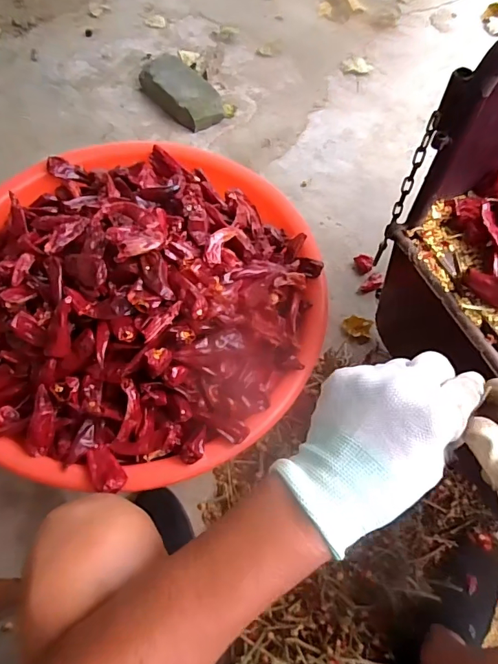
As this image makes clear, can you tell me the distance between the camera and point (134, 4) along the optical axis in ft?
4.375

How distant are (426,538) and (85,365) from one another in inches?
21.92

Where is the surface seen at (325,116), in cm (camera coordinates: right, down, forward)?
(20.0, -56.3, 118.3)

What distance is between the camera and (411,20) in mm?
1334

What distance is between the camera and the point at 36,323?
22.88 inches

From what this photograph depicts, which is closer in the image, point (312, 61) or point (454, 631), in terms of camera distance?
point (454, 631)

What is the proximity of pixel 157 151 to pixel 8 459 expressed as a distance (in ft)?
1.753

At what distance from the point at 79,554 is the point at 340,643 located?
46.6cm

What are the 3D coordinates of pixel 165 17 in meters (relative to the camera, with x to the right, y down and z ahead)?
(-0.242, -0.914, 1.320)

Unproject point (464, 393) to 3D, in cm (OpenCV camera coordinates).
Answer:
(13.0, 3.7, 27.5)

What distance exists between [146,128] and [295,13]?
64.1cm

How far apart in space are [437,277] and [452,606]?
475mm

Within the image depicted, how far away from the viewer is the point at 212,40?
4.255 feet

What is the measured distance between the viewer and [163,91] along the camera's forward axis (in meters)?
1.089

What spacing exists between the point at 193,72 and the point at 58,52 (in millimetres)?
386

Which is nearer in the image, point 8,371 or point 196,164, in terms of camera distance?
point 8,371

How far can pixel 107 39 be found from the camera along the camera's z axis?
1.245m

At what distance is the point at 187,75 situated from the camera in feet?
3.644

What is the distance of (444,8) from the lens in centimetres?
137.2

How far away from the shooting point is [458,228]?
49.5 cm

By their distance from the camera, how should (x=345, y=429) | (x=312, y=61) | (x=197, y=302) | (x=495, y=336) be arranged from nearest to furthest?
(x=345, y=429) < (x=495, y=336) < (x=197, y=302) < (x=312, y=61)

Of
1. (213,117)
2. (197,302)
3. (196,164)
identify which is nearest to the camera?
(197,302)

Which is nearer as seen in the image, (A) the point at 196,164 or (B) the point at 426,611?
(B) the point at 426,611
